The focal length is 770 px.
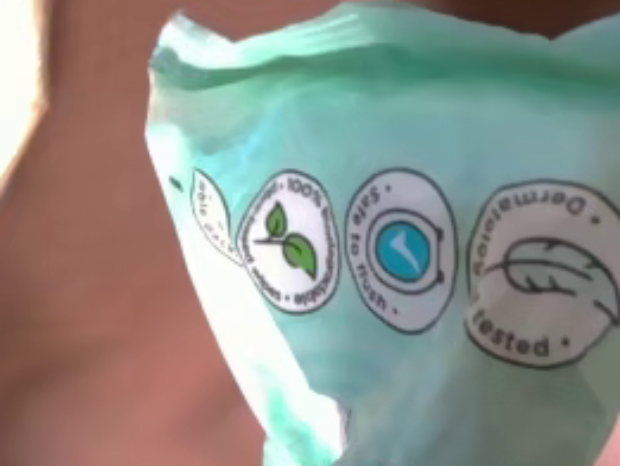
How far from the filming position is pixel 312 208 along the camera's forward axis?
0.079 m

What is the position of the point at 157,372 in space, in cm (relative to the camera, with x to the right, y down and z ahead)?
(-4.6, 4.3, 25.0)

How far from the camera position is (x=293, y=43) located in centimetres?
9.3

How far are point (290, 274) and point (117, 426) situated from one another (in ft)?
0.704

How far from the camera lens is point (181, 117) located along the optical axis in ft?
0.327

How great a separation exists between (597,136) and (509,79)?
0.037 feet

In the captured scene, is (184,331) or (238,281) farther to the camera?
(184,331)

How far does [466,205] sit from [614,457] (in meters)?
0.136

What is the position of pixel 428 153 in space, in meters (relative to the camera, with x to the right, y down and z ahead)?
(0.011, -0.008, 0.072)

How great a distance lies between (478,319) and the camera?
0.222 feet

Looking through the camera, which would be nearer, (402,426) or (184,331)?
(402,426)

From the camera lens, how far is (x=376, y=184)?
0.245 feet

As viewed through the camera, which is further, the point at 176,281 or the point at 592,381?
the point at 176,281

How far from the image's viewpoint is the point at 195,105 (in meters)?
0.098

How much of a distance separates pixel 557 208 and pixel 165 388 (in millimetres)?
204

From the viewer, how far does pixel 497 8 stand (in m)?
0.139

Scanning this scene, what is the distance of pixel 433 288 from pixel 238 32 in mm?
115

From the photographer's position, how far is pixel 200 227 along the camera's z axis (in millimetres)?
94

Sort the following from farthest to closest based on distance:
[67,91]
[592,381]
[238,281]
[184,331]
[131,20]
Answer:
[184,331], [67,91], [131,20], [238,281], [592,381]

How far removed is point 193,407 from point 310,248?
18.2cm

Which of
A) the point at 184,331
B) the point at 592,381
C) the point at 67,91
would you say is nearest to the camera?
the point at 592,381

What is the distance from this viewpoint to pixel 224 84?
0.096 metres

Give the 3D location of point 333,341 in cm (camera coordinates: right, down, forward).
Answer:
(0.3, 1.1, 7.8)
